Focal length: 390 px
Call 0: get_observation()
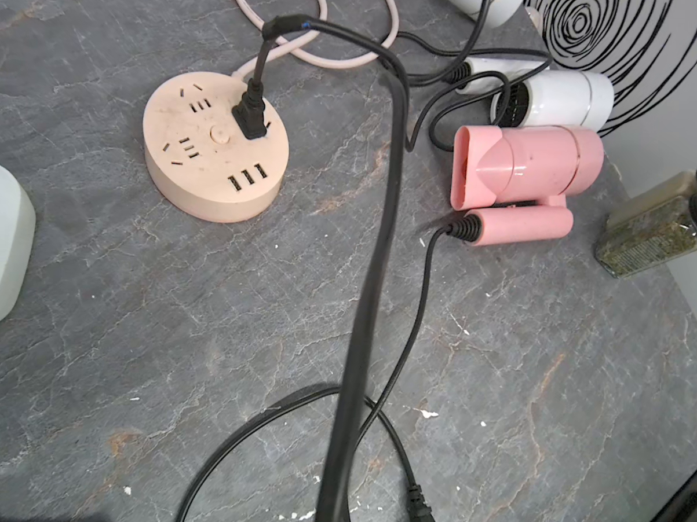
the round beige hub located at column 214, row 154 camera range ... 29 cm.
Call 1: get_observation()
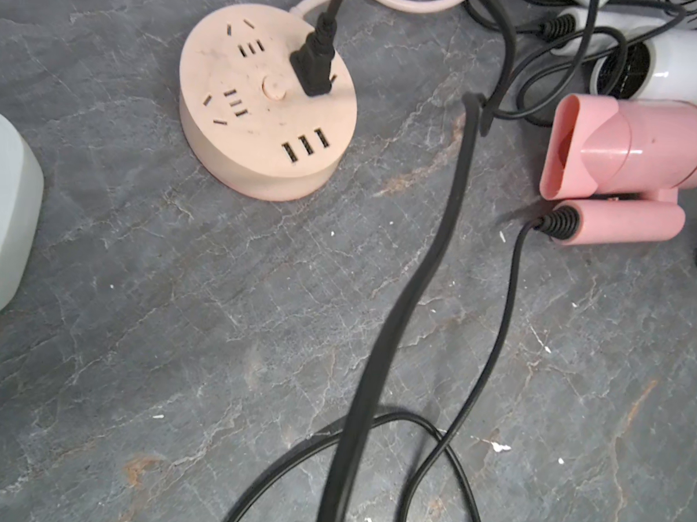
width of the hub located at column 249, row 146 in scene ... 11 cm.
